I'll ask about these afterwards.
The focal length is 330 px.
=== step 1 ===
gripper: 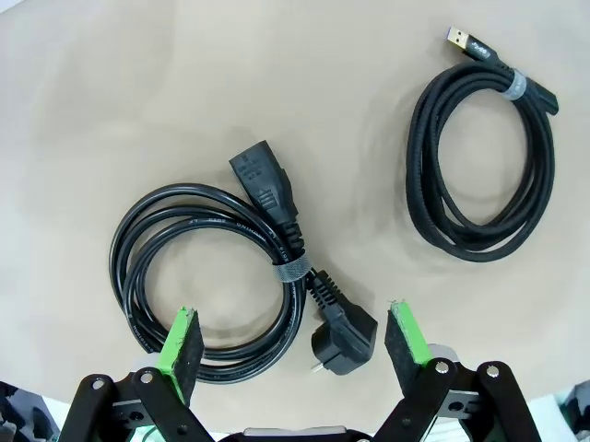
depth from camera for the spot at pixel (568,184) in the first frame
Close to 7.9 inches.
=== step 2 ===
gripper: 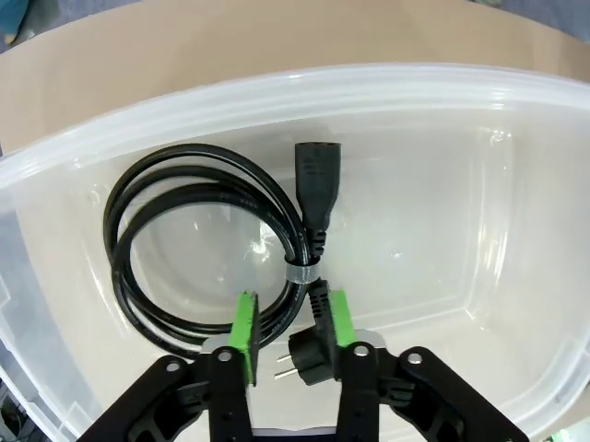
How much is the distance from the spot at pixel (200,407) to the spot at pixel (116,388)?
My estimate is 6.2 inches.
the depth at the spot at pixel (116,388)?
The camera is 7.9 inches from the spot at pixel (116,388).
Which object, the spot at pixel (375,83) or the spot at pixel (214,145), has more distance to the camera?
The spot at pixel (214,145), I'd say.
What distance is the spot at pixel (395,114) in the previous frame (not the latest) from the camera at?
The spot at pixel (395,114) in the previous frame (not the latest) sits about 7.1 inches away.
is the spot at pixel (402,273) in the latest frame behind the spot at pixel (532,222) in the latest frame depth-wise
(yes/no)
yes
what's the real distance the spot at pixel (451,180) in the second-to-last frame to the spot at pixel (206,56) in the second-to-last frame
Best guess: 6.5 inches.
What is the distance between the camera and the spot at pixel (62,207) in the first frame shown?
Approximately 7.4 inches.
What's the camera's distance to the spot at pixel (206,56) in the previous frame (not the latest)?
Maybe 6.5 inches.
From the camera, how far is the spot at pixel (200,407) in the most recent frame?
I'd estimate 3.7 inches.
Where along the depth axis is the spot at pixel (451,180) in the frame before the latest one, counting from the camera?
7.7 inches, roughly.
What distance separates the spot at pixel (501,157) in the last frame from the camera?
Roughly 7.3 inches.
